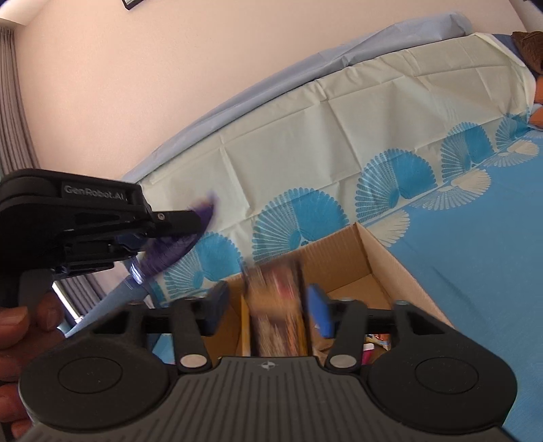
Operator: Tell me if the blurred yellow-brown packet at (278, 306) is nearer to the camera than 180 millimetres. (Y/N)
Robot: Y
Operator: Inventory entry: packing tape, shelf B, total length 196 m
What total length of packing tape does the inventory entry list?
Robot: The entry lists 196 m of packing tape.
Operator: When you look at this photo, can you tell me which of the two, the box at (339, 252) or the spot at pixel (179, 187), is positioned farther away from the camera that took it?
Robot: The spot at pixel (179, 187) is the more distant one.
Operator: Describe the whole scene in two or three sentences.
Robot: A black gripper reaches toward an open brown box with a few items inside, resting on a blue surface. Behind it is a pale fabric covering with a blue fan-like pattern, in front of a plain light wall. Some striped fabric hangs at the left edge.
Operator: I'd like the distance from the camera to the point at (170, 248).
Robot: Roughly 164 millimetres.
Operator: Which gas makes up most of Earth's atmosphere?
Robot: Nitrogen
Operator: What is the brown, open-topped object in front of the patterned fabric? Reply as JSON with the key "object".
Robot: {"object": "box"}
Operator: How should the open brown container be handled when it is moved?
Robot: Keep it upright and support it from below so that nothing falls out.
